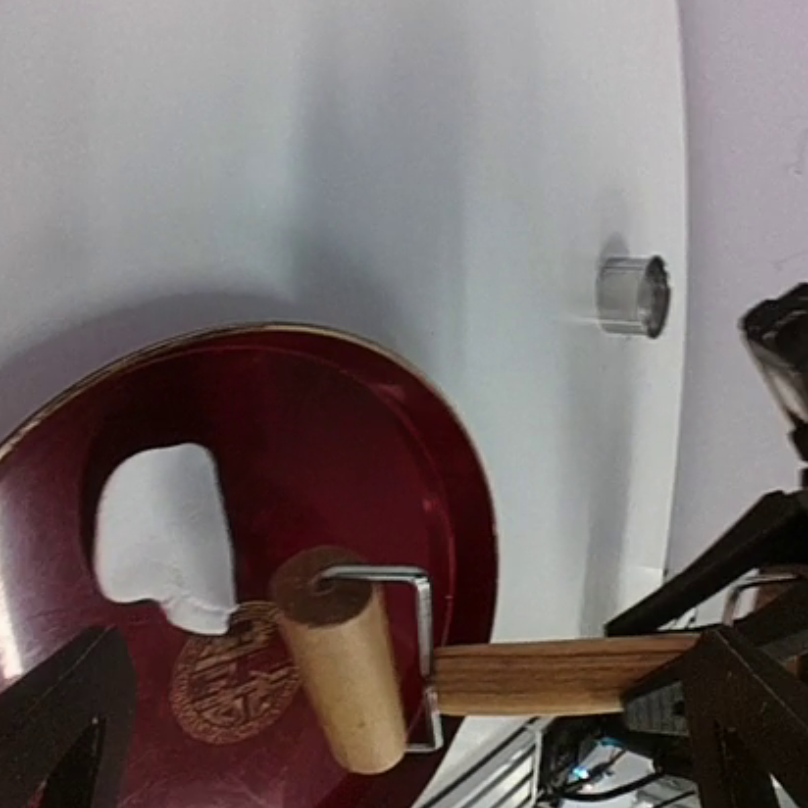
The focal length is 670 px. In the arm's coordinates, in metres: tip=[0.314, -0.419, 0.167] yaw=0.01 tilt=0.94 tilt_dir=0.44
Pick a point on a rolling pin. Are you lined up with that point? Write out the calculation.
Rolling pin: at (330, 620)
Spot straight below the gripper: (45, 462)
Error right in the picture: about 0.040 m
Error up in the picture: about -0.033 m
Picture right, in the arm's axes = (cos(yaw), sin(yaw)) = (cos(0.01), sin(0.01)) = (1.000, 0.010)
Picture up, in the arm's axes = (-sin(yaw), cos(yaw)) = (-0.010, 1.000)
Move = error right * picture right + error up * picture up = 0.040 * (1.000, 0.010) + (-0.033) * (-0.010, 1.000) = (0.040, -0.033) m
Target = tip + move = (0.314, -0.419) + (0.040, -0.033) = (0.354, -0.452) m
Distance to move = sqrt(0.040^2 + (-0.033)^2) = 0.052 m
Lined up (within 0.02 m)? 0.052 >= 0.02, so no
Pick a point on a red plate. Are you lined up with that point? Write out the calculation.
Red plate: at (336, 448)
Spot straight below the gripper: (45, 462)
Error right in the picture: about 0.127 m
Error up in the picture: about -0.019 m (measured parallel to the ground, though from here the point appears above the landing spot)
Picture right, in the arm's axes = (cos(yaw), sin(yaw)) = (cos(0.01), sin(0.01)) = (1.000, 0.010)
Picture up, in the arm's axes = (-sin(yaw), cos(yaw)) = (-0.010, 1.000)
Move = error right * picture right + error up * picture up = 0.127 * (1.000, 0.010) + (-0.019) * (-0.010, 1.000) = (0.127, -0.018) m
Target = tip + move = (0.314, -0.419) + (0.127, -0.018) = (0.441, -0.437) m
Distance to move = sqrt(0.127^2 + (-0.018)^2) = 0.128 m
Lined up (within 0.02 m)? 0.128 >= 0.02, so no
